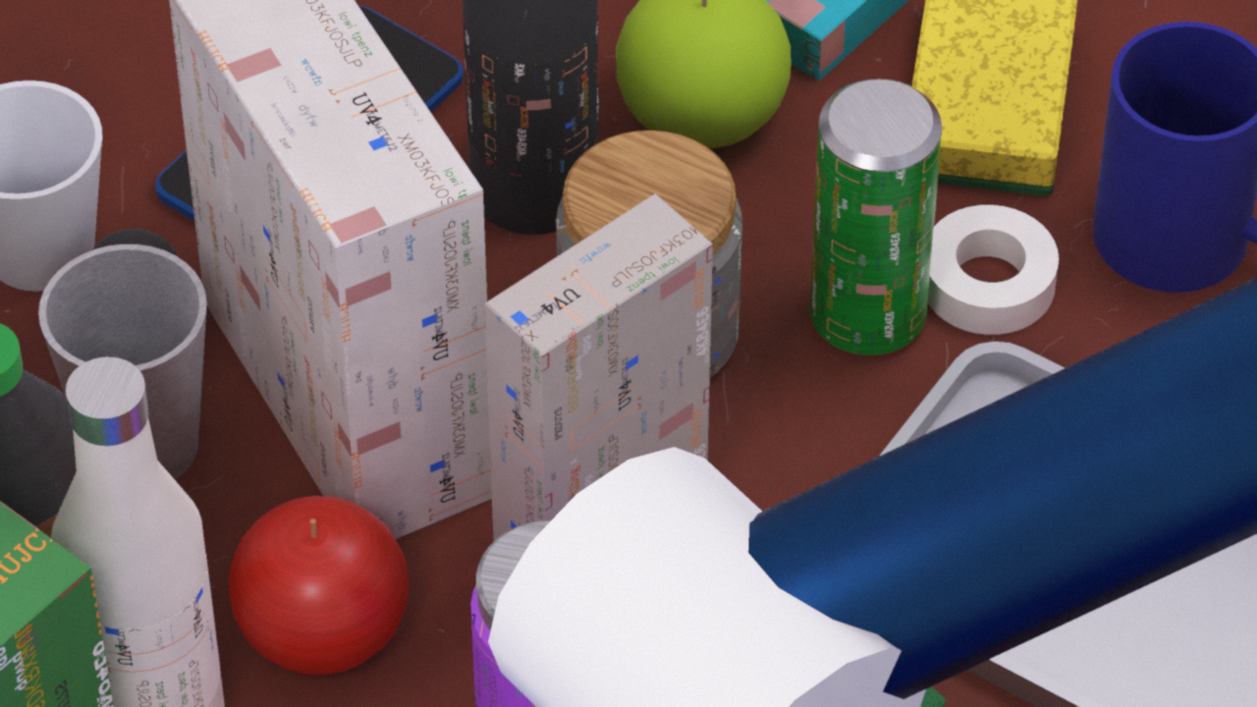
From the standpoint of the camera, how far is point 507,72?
1.944 meters

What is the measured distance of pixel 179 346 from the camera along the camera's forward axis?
1863 millimetres

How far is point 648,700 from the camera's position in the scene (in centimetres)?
143.6

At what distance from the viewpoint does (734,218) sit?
1.918 meters

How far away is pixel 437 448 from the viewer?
6.179ft

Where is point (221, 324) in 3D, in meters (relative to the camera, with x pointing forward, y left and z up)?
(1.987, 0.184, 0.013)

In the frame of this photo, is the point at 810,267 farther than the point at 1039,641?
Yes

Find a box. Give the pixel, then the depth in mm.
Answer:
(598, 361), 1790 mm

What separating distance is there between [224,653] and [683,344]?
0.791ft

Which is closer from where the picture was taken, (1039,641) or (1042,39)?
(1039,641)

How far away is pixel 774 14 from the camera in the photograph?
2034 mm

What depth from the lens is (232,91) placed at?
1809mm

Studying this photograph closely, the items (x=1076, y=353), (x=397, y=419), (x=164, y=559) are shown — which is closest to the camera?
(x=164, y=559)

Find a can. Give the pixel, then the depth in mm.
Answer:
(874, 216), 1903 mm

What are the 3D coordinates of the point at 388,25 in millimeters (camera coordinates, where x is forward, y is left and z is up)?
(2100, 115, 157)

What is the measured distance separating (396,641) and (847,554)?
476 millimetres

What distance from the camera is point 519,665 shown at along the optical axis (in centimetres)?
147.8

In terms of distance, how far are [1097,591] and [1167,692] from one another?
1.389 ft

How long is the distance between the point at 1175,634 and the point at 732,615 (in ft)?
1.609
